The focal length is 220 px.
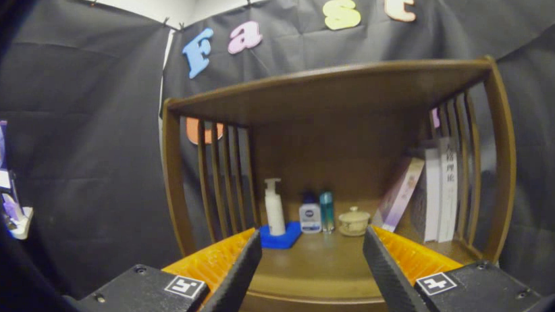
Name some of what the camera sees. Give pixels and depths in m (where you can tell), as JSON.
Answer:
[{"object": "counter", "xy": [313, 265], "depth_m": 0.393}, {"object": "closed brown wooden drawer", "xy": [318, 309]}]

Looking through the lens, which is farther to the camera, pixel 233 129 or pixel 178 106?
pixel 233 129

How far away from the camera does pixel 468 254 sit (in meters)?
0.245

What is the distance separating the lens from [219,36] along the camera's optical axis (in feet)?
3.577

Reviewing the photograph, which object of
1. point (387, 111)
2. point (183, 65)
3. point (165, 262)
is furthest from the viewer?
point (183, 65)

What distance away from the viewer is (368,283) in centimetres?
28.9

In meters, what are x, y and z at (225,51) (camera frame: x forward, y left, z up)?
(1.060, 0.315, 0.655)

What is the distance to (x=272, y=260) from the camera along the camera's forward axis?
437 millimetres

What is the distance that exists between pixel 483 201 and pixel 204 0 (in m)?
2.874

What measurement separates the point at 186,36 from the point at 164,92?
50.5cm

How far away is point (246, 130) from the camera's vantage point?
642mm

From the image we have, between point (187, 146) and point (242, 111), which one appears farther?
point (187, 146)

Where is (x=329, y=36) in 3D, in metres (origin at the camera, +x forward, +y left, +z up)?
(0.838, -0.222, 0.630)

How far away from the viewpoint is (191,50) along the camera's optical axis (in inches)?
45.91

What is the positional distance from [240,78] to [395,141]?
811 mm

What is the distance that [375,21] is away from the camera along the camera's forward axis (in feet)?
2.461

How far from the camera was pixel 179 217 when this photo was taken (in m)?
0.364

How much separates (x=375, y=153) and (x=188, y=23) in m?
1.778
